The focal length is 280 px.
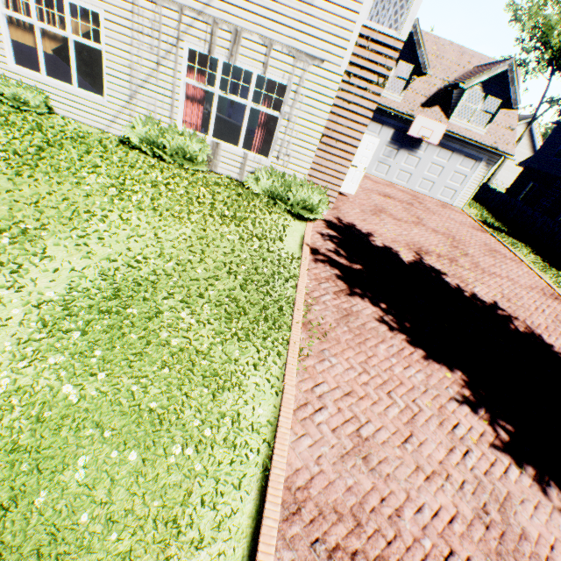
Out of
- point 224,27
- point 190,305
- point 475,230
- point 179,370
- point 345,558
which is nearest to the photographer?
point 345,558

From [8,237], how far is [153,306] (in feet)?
9.46

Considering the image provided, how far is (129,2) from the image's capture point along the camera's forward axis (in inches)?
270

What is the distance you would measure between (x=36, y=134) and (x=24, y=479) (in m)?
7.64

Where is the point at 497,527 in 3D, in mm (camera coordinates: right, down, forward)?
(2964, 3371, 3832)

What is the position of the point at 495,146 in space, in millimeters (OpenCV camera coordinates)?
(11891, -7387, 15500)

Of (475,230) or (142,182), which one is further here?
(475,230)

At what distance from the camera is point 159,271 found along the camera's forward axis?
5414 mm

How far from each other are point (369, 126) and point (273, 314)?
49.8ft

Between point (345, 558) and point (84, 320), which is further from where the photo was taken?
point (84, 320)

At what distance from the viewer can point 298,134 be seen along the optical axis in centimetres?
783

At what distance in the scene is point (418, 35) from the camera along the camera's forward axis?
527 inches

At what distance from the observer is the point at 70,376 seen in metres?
3.59

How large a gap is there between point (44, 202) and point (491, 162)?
2046 centimetres

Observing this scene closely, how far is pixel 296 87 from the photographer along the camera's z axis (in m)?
7.26

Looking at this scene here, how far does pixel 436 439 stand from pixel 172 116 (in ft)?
32.4

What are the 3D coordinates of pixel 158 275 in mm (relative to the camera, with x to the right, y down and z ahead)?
(-2309, -91, 5297)

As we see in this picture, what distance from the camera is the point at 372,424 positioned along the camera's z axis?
4.39 metres

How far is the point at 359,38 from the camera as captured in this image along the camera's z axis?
6.98m

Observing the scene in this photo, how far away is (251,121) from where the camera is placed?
55.0 feet

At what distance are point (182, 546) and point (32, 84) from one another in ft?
38.5

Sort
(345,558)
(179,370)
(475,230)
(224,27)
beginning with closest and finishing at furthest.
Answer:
(345,558) → (179,370) → (224,27) → (475,230)

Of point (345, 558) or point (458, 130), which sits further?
point (458, 130)
